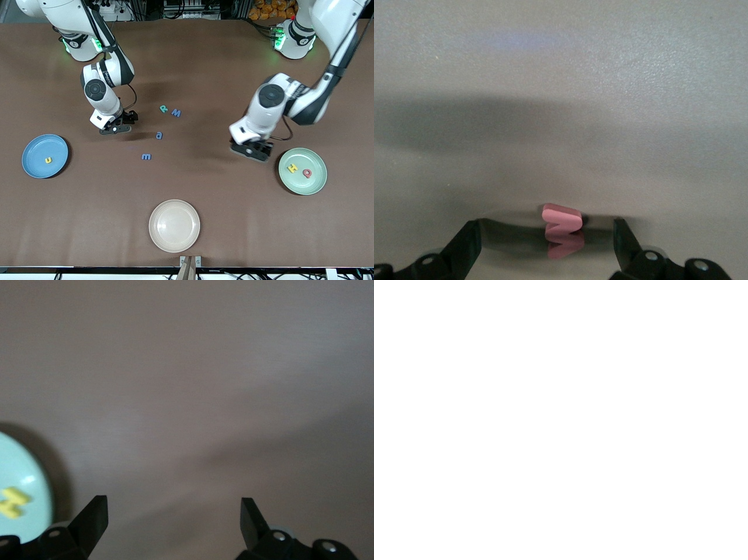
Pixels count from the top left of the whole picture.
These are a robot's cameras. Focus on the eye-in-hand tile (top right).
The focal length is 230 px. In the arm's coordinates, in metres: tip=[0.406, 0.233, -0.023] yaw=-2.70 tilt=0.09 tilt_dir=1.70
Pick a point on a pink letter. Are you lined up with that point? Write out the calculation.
Pink letter: at (561, 219)
Going straight down, the gripper lands at: (547, 223)
Error right in the picture ≈ 0.011 m
Error up in the picture ≈ 0.017 m
Picture right, in the arm's axes = (cos(yaw), sin(yaw)) = (cos(-2.70), sin(-2.70)) = (-0.904, -0.427)
Picture up, in the arm's axes = (-sin(yaw), cos(yaw)) = (0.427, -0.904)
Move = error right × picture right + error up × picture up = 0.011 × (-0.904, -0.427) + 0.017 × (0.427, -0.904) = (-0.003, -0.020) m
New position = tip + move = (0.406, 0.233) + (-0.003, -0.020) = (0.403, 0.213) m
Distance to move = √((-0.003)² + (-0.020)²) = 0.02022 m
Lined up (within 0.02 m)? 0.02022 ≥ 0.02, so no
